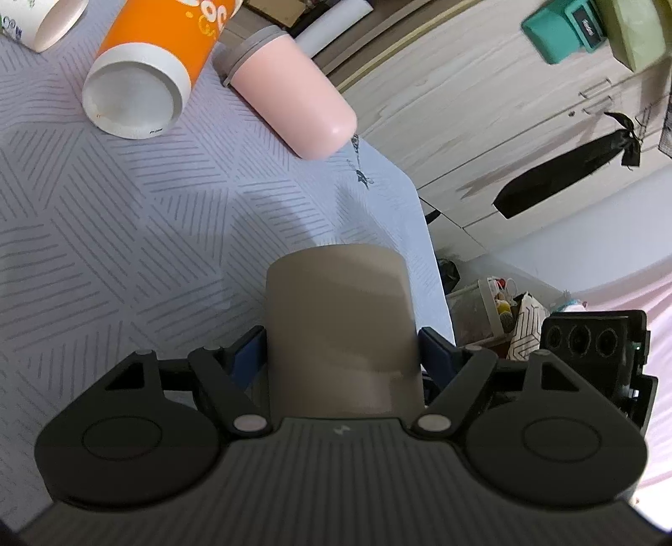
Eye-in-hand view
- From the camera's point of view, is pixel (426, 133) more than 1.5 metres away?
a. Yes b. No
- b. No
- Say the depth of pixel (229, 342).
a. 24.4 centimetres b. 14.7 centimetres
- b. 14.7 centimetres
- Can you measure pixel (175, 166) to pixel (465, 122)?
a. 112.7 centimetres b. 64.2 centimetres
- b. 64.2 centimetres
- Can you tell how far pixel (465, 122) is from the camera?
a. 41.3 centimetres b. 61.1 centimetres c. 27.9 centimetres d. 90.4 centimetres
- b. 61.1 centimetres
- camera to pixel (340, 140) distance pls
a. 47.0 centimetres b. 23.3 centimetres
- b. 23.3 centimetres
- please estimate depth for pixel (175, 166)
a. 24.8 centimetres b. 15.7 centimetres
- b. 15.7 centimetres
